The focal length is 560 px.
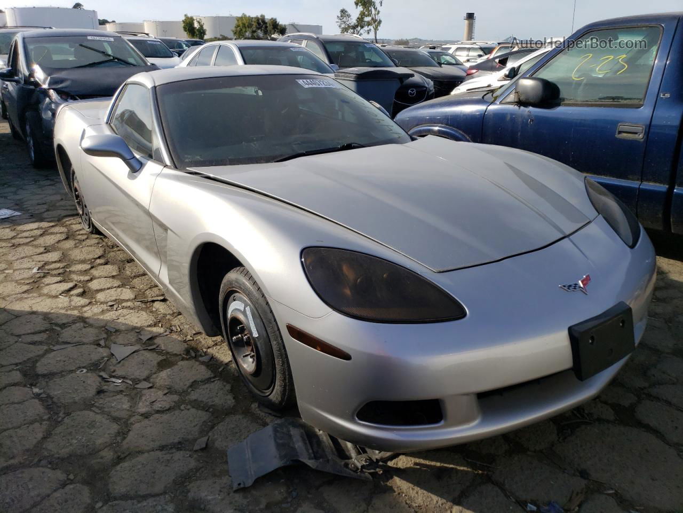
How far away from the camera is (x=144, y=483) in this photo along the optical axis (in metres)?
2.02

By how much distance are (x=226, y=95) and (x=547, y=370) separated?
220 centimetres

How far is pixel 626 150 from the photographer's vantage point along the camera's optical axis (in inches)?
137

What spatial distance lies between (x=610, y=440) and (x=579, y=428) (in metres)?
0.12

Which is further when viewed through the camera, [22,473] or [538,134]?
[538,134]

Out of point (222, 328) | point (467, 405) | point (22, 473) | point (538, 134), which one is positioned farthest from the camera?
point (538, 134)

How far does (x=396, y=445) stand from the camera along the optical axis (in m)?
1.77

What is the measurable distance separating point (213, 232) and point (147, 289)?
5.20ft

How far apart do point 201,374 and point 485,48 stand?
79.2ft

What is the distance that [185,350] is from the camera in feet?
9.51

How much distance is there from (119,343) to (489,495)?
2.00 metres

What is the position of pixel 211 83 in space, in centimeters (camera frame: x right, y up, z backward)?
(-72, 96, -314)

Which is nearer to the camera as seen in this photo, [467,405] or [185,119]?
[467,405]

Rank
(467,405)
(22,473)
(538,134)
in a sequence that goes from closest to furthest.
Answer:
(467,405), (22,473), (538,134)

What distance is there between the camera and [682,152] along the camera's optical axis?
10.7 feet

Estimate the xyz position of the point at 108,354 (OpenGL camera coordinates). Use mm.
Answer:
(-1184, -498, -2867)

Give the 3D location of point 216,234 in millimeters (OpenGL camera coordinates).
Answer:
(-489, 85, -2215)

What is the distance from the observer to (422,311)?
1.76 m

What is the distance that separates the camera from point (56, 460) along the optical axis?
7.00 feet

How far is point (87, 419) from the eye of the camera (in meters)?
2.37

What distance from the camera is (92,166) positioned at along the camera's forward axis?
361cm

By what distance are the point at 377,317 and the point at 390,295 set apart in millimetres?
95

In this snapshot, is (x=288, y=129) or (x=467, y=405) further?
(x=288, y=129)
